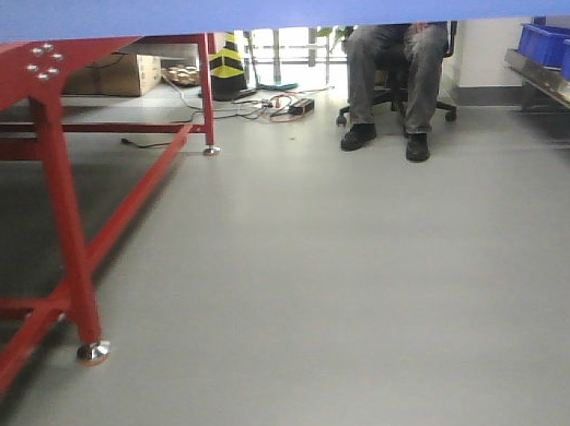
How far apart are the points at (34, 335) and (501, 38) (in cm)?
282.2
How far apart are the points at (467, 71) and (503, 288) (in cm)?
179.9
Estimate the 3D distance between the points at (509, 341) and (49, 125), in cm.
120.4
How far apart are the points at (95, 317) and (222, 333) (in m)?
0.32
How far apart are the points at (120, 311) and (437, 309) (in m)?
0.89
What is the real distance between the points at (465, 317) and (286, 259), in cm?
58.9
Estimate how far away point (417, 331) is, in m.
1.43
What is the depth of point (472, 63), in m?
3.06
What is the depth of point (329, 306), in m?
1.53
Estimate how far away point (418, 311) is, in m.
1.49
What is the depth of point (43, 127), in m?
1.14
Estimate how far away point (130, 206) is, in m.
1.78
